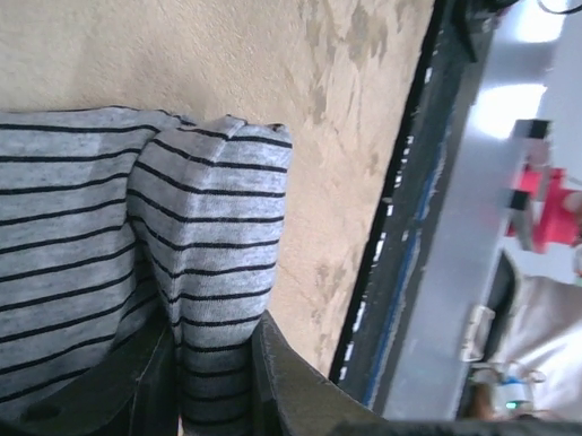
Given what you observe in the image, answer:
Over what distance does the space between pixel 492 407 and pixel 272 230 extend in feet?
3.458

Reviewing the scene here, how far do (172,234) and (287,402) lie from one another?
1.85 inches

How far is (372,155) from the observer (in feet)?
0.916

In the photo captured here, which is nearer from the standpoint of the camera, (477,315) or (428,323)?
(428,323)

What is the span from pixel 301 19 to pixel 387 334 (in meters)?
0.245

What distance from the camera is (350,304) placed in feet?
1.001

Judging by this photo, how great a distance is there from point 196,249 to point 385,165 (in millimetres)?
214

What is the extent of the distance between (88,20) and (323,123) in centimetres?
12.8

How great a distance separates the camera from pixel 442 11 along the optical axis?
1.077 feet

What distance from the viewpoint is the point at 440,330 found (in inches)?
20.76

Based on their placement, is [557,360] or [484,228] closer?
[484,228]

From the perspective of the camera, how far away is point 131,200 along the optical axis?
117 millimetres

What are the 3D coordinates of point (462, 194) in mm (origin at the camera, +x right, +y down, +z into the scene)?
(159, -21, 476)

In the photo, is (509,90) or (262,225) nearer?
(262,225)

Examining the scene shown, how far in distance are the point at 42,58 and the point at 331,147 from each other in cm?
15.0

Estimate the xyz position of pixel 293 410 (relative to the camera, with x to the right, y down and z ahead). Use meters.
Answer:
(0.000, 0.029, 0.072)

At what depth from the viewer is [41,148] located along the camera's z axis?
100mm

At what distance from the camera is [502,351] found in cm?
108.5

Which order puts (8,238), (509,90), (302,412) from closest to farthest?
(302,412)
(8,238)
(509,90)

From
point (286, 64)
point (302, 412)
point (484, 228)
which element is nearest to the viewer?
point (302, 412)

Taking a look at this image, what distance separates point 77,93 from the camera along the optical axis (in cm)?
10.9

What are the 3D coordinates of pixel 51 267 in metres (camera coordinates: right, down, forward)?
(-0.054, 0.011, 0.104)

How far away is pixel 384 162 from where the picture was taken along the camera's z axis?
0.301 meters
